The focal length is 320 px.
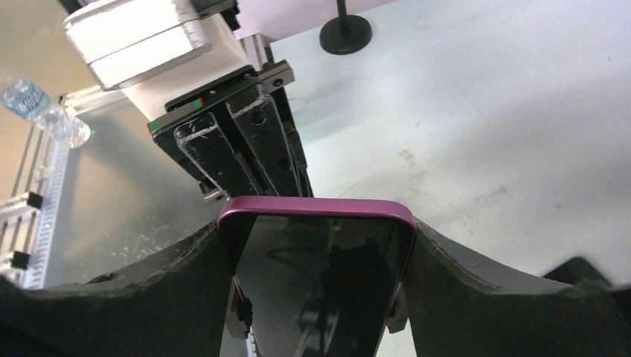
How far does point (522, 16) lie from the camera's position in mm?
623

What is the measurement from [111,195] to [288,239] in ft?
2.02

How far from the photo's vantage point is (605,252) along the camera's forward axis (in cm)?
40.0

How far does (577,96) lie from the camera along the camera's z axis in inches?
20.29

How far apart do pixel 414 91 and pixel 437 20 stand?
203 mm

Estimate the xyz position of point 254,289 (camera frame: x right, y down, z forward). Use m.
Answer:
(-0.026, 0.045, 0.130)

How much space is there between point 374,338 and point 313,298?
0.04 meters

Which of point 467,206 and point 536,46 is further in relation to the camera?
point 536,46

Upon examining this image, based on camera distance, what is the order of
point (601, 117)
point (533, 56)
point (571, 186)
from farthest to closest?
point (533, 56)
point (601, 117)
point (571, 186)

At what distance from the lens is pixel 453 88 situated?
570 mm

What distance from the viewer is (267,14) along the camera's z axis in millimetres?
722

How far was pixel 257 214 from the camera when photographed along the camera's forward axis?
0.359 ft

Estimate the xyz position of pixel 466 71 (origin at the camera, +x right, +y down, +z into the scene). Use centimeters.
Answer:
(27.1, -19.8, 58.4)

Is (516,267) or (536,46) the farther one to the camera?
(536,46)

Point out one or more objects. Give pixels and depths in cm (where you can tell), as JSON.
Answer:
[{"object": "purple phone", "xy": [319, 282], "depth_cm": 12.5}, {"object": "water bottle", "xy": [42, 104]}]

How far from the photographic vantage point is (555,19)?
0.60 metres

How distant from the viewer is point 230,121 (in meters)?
0.16

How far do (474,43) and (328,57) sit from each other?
0.29m
